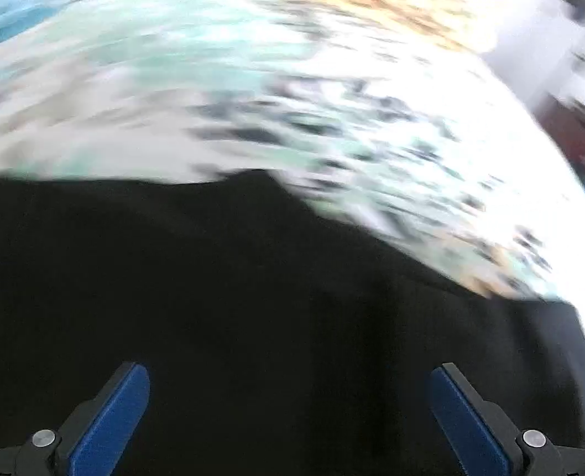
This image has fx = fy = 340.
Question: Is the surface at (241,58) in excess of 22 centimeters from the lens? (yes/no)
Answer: Yes

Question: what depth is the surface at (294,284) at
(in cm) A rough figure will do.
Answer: 22 centimeters

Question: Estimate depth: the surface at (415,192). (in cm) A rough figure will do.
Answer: 38 centimeters

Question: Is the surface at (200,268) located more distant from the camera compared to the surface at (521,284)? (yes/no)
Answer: No

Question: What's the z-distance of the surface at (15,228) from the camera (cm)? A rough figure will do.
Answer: 17 centimeters

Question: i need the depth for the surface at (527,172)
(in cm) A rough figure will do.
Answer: 61 centimeters

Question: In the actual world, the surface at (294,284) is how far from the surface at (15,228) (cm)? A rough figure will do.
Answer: 19 centimeters

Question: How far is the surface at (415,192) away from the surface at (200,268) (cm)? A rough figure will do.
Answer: 28 centimeters

